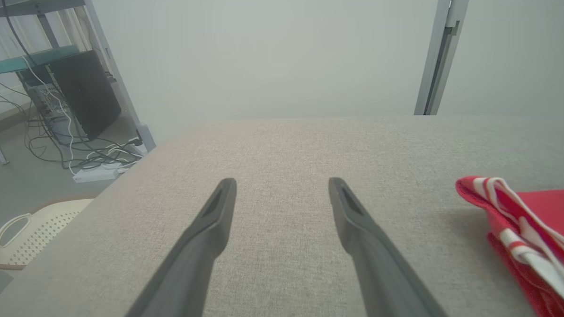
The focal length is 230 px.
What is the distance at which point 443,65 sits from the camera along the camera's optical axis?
1.928 feet

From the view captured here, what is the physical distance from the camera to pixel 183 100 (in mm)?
783

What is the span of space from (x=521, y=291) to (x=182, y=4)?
81.4 cm

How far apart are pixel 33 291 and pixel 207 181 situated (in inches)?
7.64

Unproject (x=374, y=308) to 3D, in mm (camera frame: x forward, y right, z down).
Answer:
(62, 25, 40)

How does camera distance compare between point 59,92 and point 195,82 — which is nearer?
point 195,82

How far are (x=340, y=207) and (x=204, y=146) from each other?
1.140ft

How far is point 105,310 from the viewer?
0.187 m

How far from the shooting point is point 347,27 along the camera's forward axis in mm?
583

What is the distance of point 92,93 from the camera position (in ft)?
4.706

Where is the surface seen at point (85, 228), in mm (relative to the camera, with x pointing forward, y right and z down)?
(274, -233, 83)

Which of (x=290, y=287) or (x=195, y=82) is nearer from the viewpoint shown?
(x=290, y=287)

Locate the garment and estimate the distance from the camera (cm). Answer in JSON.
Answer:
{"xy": [537, 224], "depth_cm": 14.3}

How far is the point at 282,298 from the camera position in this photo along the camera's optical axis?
17.6 cm

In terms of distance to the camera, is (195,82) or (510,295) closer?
(510,295)

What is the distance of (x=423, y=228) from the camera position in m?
0.207

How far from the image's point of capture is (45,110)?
126.0cm

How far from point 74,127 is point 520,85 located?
1.979 metres
